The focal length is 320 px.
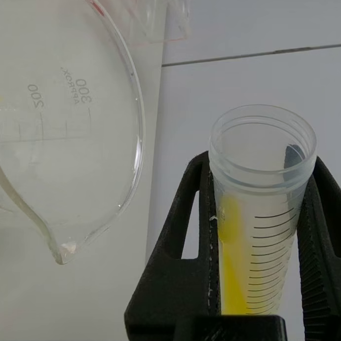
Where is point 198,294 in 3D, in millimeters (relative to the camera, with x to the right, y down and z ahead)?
(6, 28, 73)

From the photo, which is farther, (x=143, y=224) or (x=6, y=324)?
(x=143, y=224)

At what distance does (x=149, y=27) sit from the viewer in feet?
1.066

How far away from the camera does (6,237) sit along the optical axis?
0.208 m

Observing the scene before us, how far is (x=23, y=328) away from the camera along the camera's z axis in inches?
8.51

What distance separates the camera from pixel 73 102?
27.3cm

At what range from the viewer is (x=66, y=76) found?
0.267 m

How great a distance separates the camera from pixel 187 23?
461 millimetres

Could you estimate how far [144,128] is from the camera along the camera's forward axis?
0.384 m

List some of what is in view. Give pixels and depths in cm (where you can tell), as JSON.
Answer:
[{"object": "tube", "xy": [261, 224], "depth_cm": 10.3}, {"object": "beaker", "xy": [57, 115]}]

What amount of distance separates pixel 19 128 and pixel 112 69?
0.135 metres

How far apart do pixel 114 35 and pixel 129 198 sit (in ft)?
0.537

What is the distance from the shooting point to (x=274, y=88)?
1.273 feet

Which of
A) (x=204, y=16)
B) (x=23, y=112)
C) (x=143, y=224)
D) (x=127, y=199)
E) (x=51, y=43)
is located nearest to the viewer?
(x=23, y=112)

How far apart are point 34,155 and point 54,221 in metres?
0.048

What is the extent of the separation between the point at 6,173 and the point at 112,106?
140mm

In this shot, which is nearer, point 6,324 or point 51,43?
point 6,324

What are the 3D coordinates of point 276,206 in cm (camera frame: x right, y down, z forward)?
(3.3, 1.1, 9.7)
